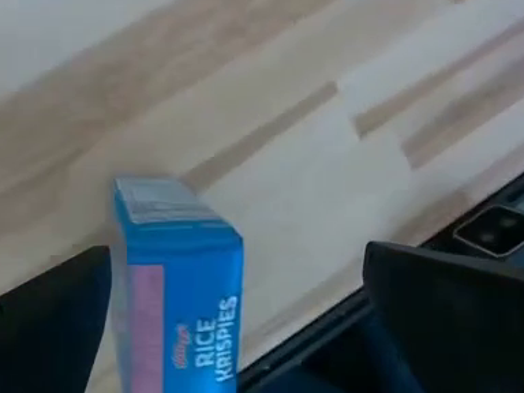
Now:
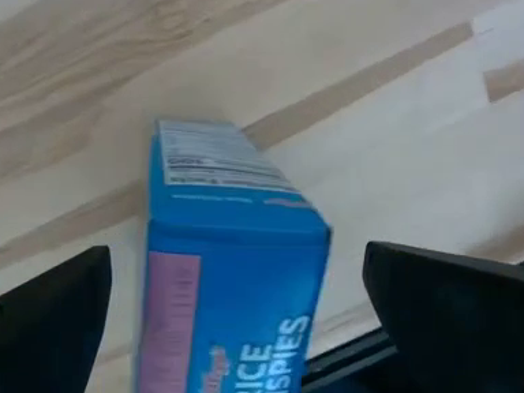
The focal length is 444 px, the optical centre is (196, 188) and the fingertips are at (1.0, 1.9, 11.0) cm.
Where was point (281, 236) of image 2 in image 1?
[209, 249]
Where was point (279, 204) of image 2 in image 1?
[209, 226]
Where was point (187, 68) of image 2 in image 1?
[131, 137]
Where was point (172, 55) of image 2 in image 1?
[119, 127]
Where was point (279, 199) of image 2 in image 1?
[209, 224]
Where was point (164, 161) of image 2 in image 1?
[127, 208]
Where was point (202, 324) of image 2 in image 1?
[169, 310]
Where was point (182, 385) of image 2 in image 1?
[160, 355]
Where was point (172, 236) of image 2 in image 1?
[142, 255]
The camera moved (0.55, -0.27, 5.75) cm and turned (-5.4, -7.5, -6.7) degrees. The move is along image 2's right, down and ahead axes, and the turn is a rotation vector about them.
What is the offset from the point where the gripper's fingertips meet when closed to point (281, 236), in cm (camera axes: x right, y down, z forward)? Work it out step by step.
Match in image 1: (209, 249)
Lens distortion: small
With the camera's turn undone = (209, 249) rotated by (5.4, 7.5, 6.7) degrees = (262, 212)
Disparity in y = 212 - 236 = -24 px
Pixels from centre = 212 - 188 = 24 px
Depth = (focal length × move down - pixels from centre × move ahead) / disparity = (444 × (-0.27) - 24 × 5.75) / (-24) = (-119.88 - 138) / (-24) = -257.88 / (-24) = 10.7 cm
Right of the camera = (x - centre x) × depth / focal length = (281 - 196) × 10.7 / 444 = 2.0 cm
Down from the camera = (y - centre y) × depth / focal length = (236 - 188) × 10.7 / 444 = 1.2 cm
From the fingertips = (right, down, depth) - fingertips = (2.0, 1.2, 10.7) - (1.0, 1.9, 11.0) = (1.0, -0.7, -0.3) cm
Between the fingers? yes
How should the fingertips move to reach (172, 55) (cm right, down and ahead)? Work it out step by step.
Match in image 1: (119, 127)
Lens distortion: small
With the camera's turn undone = (119, 127) rotated by (5.4, 7.5, 6.7) degrees = (187, 80)
Disparity in y = 80 - 55 = 25 px
Pixels from centre = 80 - 188 = -108 px
Depth = (focal length × move down - pixels from centre × move ahead) / disparity = (444 × (-0.27) - (-108) × 5.75) / 25 = (-119.88 - (-621)) / 25 = 501.12 / 25 = 20.0 cm
Right of the camera = (x - centre x) × depth / focal length = (172 - 196) × 20.0 / 444 = -1.1 cm
Down from the camera = (y - centre y) × depth / focal length = (55 - 188) × 20.0 / 444 = -6.0 cm
From the fingertips = (right, down, depth) - fingertips = (-1.1, -6.0, 20.0) - (1.0, 1.9, 11.0) = (-2.1, -7.9, 9.0) cm
Between the fingers? no
